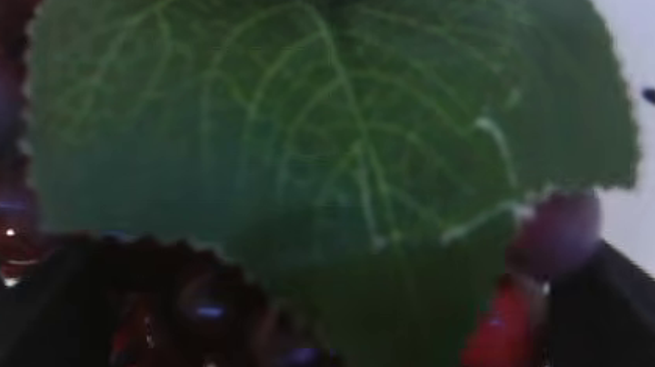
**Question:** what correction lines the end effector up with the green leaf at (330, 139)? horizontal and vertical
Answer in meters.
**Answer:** 0.000 right and 0.037 up

